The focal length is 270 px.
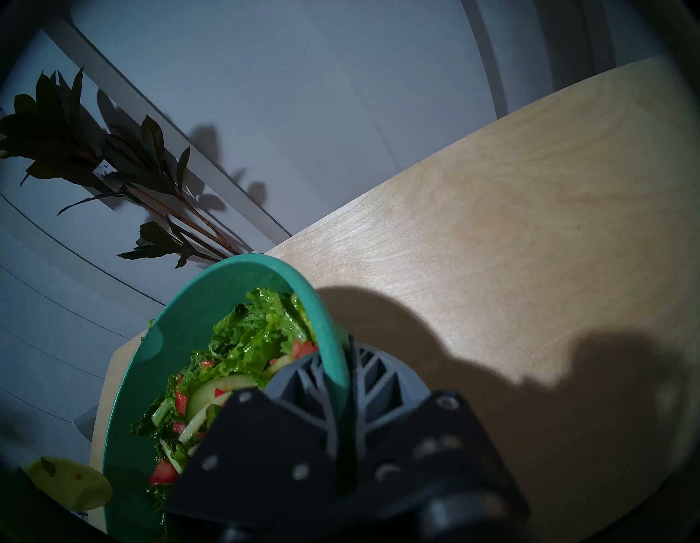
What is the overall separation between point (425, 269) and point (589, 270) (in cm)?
9.8

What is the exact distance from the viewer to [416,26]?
2.735 ft

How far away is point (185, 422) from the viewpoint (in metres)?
0.156

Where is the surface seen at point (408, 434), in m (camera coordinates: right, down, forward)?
(0.015, 0.040, 0.062)

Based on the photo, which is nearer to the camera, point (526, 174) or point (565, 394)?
point (565, 394)

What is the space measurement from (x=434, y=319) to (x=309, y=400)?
0.108 metres

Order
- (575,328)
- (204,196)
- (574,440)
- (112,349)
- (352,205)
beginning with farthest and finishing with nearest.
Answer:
1. (112,349)
2. (204,196)
3. (352,205)
4. (575,328)
5. (574,440)

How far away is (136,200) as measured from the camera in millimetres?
1051

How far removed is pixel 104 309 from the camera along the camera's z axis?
1771mm

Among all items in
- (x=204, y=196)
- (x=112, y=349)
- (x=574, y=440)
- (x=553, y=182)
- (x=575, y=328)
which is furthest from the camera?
(x=112, y=349)

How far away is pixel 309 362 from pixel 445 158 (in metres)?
0.222

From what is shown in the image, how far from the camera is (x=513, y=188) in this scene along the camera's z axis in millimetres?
182

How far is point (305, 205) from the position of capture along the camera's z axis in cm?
158.1

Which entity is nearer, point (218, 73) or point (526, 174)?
point (526, 174)

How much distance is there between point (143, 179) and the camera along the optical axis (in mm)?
971

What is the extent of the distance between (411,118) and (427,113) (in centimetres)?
7.1

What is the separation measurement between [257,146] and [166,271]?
116.2 centimetres

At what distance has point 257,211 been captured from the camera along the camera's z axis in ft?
4.855

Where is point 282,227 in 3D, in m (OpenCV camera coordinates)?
(-0.404, -0.281, 1.662)

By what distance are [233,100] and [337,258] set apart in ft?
4.111

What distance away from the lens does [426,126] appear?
3.847 feet

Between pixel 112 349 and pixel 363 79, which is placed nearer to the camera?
pixel 363 79

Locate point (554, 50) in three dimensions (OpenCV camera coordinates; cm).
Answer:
(104.7, -112.0, 100.0)
